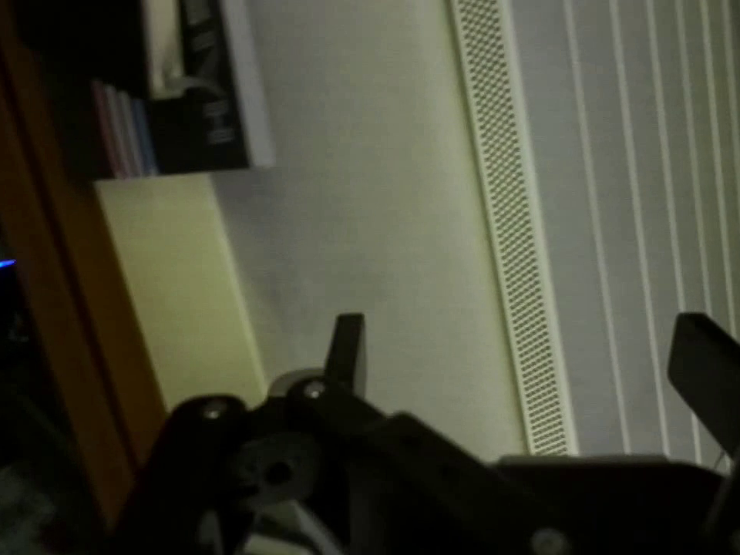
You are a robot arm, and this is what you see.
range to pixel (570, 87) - 38.0cm.
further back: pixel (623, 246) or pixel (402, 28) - Pixel (623, 246).
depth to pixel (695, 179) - 54.8cm.
